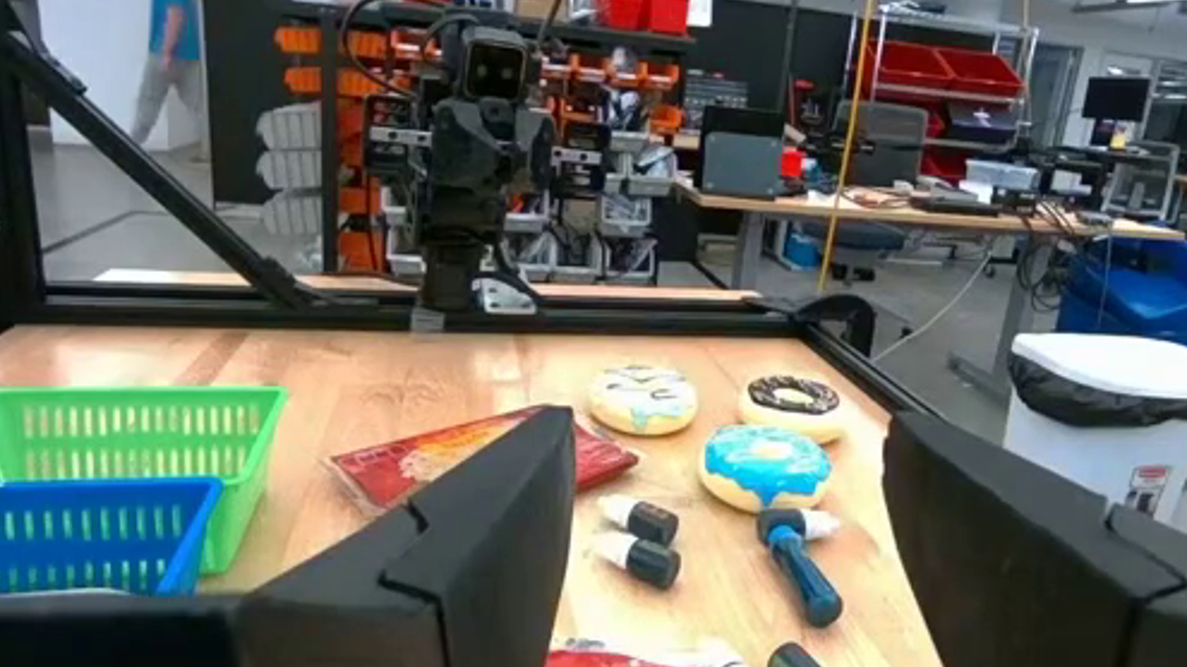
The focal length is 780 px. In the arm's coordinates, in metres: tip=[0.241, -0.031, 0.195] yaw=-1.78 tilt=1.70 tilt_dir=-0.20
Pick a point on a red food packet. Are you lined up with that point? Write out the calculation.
Red food packet: at (384, 471)
Spot straight below the gripper: below the image
Offset right in the image ≈ -0.152 m
Offset up in the image ≈ 0.318 m
Image right, in the arm's axes = (cos(yaw), sin(yaw)) = (cos(-1.78), sin(-1.78)) = (-0.208, -0.978)
Image up, in the arm's axes = (-sin(yaw), cos(yaw)) = (0.978, -0.208)
Move = offset right × image right + offset up × image up = -0.152 × (-0.208, -0.978) + 0.318 × (0.978, -0.208) = (0.343, 0.083) m
Goal = tip + move = (0.241, -0.031) + (0.343, 0.083) = (0.584, 0.052) m
Length of the move = √(0.343² + 0.083²) = 0.353 m
Lined up (within 0.02 m)? 0.353 ≥ 0.02, so no
